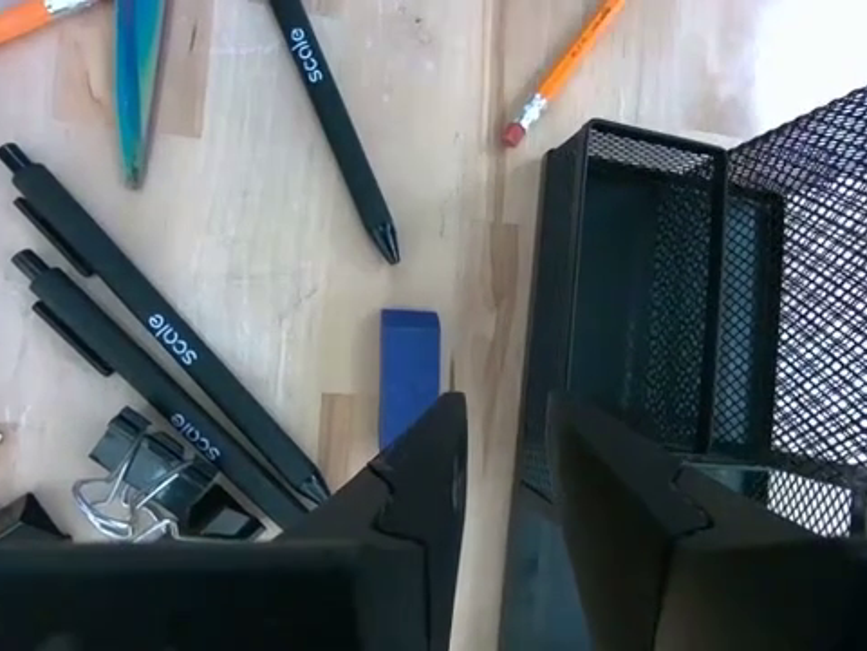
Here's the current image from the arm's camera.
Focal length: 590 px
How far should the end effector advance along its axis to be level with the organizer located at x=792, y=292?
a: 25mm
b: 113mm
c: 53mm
b
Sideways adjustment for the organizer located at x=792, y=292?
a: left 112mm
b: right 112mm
b
